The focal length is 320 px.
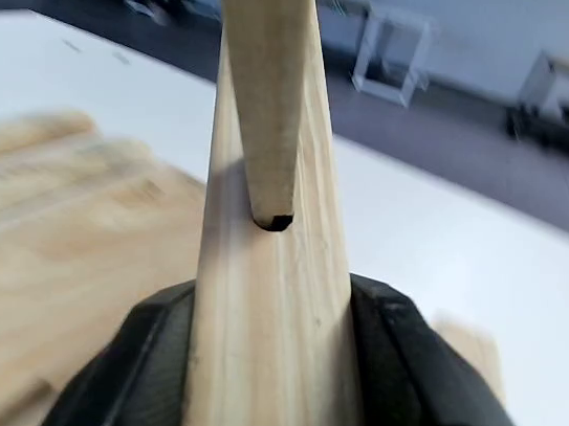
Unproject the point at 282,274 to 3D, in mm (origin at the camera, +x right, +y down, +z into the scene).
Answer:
(-1, 17, 84)

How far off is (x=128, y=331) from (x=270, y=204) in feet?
0.144

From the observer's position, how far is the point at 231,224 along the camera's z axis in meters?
0.093

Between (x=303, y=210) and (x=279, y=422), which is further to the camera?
(x=303, y=210)

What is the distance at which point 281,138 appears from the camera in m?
0.063

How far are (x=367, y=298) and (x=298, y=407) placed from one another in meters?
0.029

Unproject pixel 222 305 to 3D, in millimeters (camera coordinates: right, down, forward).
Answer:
(-16, 24, 79)

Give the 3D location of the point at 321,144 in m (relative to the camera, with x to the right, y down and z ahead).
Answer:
(0.013, -0.024, 0.116)

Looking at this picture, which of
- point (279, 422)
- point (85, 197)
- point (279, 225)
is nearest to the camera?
point (279, 422)

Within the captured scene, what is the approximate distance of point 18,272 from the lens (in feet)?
0.582

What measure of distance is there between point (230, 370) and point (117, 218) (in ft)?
0.605

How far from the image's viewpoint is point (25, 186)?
0.763 ft

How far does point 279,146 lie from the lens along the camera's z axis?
0.212 feet

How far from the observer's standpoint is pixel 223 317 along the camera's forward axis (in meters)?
0.077

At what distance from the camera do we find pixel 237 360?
0.233 ft

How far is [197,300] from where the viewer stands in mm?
80

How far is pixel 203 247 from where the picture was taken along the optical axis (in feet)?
0.295

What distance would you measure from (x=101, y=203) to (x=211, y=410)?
0.676 ft

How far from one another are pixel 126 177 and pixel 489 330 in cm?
28.2

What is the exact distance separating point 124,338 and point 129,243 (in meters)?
0.161

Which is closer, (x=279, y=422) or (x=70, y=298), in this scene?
(x=279, y=422)

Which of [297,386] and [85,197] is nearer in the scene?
[297,386]

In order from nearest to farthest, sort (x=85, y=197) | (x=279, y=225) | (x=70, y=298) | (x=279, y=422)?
1. (x=279, y=422)
2. (x=279, y=225)
3. (x=70, y=298)
4. (x=85, y=197)
